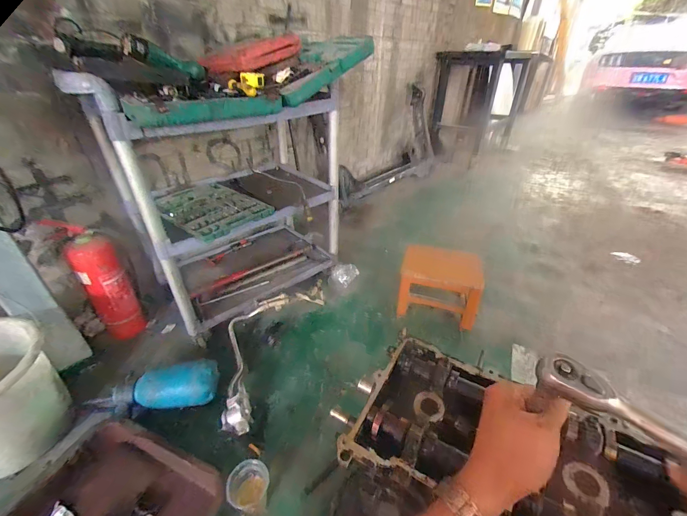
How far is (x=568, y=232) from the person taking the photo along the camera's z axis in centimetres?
187.4

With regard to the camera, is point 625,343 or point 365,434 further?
point 625,343

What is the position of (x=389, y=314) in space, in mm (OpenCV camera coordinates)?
(197, 242, 1287)

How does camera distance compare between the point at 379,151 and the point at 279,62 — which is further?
the point at 379,151

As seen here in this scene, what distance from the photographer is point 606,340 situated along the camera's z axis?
1.111 meters

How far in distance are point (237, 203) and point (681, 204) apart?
2.723 metres

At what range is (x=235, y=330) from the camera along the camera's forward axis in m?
1.107

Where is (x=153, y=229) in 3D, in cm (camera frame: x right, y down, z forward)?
(-51.4, -7.6, 81.5)

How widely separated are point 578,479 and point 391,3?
246.6 centimetres

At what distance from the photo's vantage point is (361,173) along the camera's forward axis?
228.2 cm

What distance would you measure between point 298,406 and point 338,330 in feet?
1.049

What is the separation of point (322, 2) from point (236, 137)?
822 millimetres

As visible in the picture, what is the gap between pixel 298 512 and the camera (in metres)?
0.736

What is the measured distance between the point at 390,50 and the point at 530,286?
1801mm

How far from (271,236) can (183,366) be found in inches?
31.39

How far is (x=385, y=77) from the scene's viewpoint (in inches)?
86.55

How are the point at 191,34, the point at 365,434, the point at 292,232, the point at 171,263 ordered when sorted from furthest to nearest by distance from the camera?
the point at 292,232, the point at 191,34, the point at 171,263, the point at 365,434

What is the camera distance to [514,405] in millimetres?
266

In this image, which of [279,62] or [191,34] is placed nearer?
[279,62]

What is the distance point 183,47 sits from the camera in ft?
3.813

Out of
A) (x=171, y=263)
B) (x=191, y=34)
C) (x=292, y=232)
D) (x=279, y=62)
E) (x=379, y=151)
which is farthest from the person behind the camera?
(x=379, y=151)

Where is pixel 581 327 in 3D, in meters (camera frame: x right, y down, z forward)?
(0.895, 0.263, 1.138)

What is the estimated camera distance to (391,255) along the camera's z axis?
1.710m
